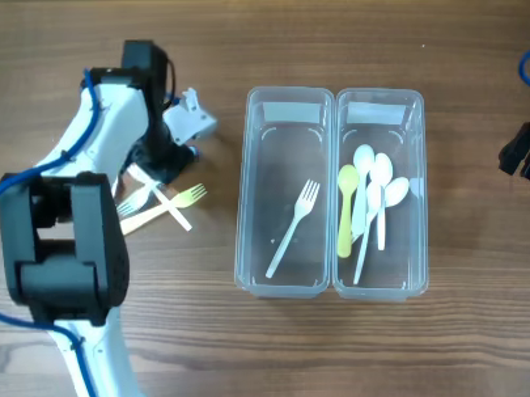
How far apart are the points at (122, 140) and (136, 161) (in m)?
0.232
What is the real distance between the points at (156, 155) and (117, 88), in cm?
17.1
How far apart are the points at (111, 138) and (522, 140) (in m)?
0.489
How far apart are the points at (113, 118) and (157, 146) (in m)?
0.188
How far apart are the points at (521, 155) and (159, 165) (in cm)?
49.0
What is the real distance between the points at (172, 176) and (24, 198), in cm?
34.3
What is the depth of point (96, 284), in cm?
53.3
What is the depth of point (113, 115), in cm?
61.5
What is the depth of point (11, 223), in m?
0.515
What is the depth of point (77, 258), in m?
0.522
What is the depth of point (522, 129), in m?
0.749
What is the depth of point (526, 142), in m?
0.748
